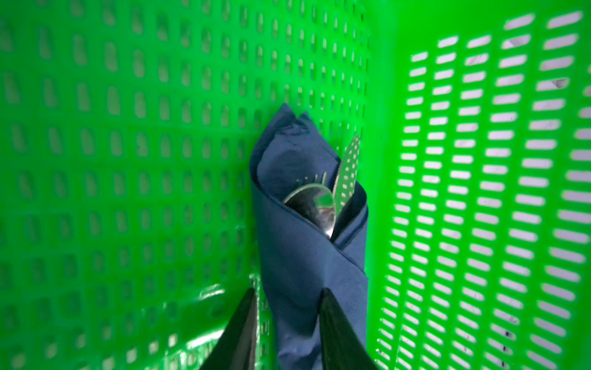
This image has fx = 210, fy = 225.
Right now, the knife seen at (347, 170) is 67 mm from the gripper tips.
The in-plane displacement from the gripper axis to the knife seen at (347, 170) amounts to 31 mm right and 44 mm up.
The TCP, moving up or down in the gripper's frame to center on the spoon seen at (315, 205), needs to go 38 mm up.
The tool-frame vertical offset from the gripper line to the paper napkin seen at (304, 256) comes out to 27 mm up.
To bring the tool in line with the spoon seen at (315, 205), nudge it right.
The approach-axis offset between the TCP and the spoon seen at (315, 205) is 16 mm.
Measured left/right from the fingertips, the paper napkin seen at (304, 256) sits 6 mm right.
